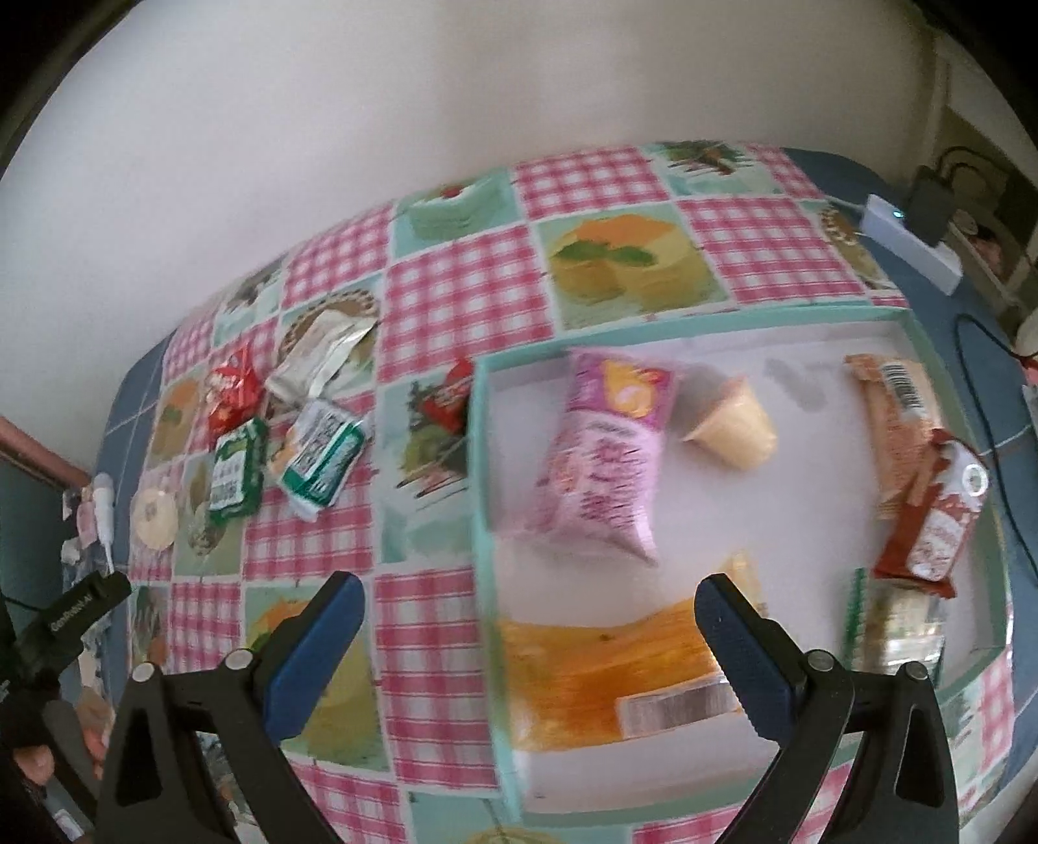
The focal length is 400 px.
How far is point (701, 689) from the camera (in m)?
0.115
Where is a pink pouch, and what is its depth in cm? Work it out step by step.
Location: (596, 460)
Edge pixels: (552, 447), (660, 460)
Size in pixels = √((660 − 552)² + (460 − 447)²) = 109 px
True size ≈ 4.6 cm
Distance from the camera = focal length × true size ÷ size in pixels = 400 × 4.6 ÷ 109 = 16.9 cm
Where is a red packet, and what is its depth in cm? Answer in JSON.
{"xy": [230, 389], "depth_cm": 25.1}
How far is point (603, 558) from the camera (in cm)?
18.0
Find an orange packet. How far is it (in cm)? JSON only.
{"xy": [602, 668], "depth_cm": 12.7}
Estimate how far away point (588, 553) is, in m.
0.165
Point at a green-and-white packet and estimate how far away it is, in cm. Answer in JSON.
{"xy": [320, 457], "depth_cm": 21.0}
